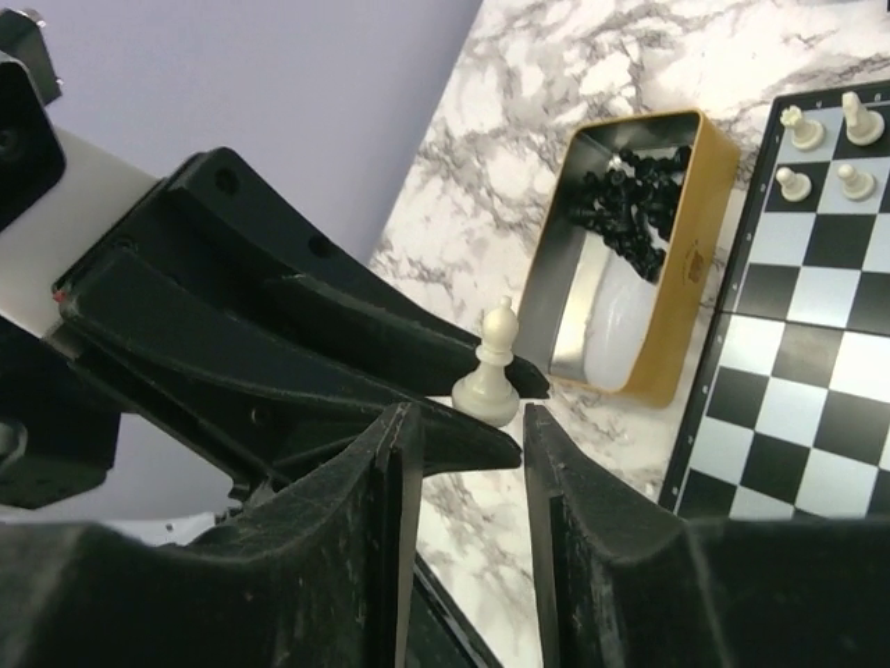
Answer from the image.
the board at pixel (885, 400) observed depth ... 29.2 cm.
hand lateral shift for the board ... 19.7 cm to the right.
